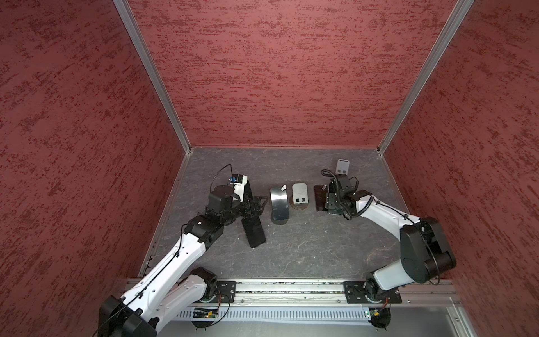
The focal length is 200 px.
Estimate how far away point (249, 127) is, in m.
1.144
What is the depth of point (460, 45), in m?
0.746
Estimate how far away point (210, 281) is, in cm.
64.9
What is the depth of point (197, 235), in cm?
52.5
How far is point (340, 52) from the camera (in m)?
0.834
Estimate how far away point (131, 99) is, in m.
0.785
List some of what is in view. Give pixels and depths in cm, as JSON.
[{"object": "purple round base phone stand", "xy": [342, 168], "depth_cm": 103.9}, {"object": "dark round centre stand", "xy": [280, 218], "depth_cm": 88.5}, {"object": "white slotted cable duct", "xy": [224, 313], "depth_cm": 71.2}, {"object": "reflective phone on centre stand", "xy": [280, 215], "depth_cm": 88.9}, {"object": "aluminium front rail", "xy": [249, 293], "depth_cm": 76.6}]
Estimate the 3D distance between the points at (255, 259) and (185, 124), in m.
0.810
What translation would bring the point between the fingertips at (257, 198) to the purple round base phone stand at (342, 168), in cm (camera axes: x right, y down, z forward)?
41.2, -11.5, 26.4
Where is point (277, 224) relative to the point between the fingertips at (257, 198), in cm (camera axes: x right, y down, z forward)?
7.9, 14.1, 15.2
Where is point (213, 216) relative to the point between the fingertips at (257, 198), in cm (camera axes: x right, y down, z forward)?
-10.7, 1.9, -19.6
